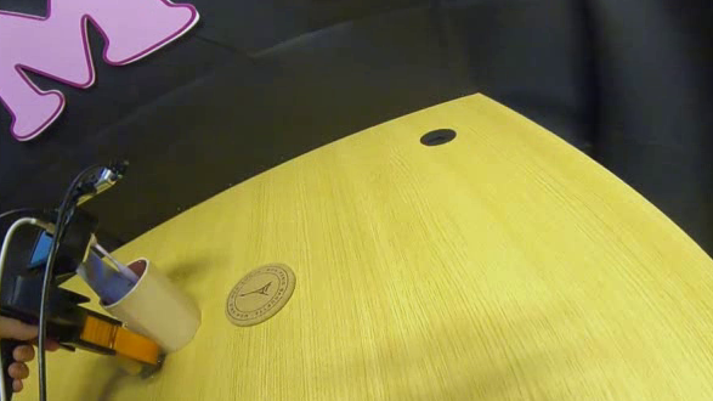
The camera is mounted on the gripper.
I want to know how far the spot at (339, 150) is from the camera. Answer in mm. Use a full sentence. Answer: Seen from the camera, the spot at (339, 150) lies at a depth of 651 millimeters.
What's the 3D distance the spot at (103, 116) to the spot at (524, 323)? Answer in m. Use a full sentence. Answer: Measured in 3D, the distance from the spot at (103, 116) to the spot at (524, 323) is 0.639 meters.
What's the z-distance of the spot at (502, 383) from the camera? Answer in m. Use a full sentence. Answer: The distance from the camera to the spot at (502, 383) is 0.219 meters.
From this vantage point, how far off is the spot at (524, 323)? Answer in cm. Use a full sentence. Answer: The camera is separated from the spot at (524, 323) by 25.5 centimeters.
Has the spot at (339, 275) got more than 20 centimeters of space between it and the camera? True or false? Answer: True
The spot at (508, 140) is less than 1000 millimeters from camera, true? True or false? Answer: True
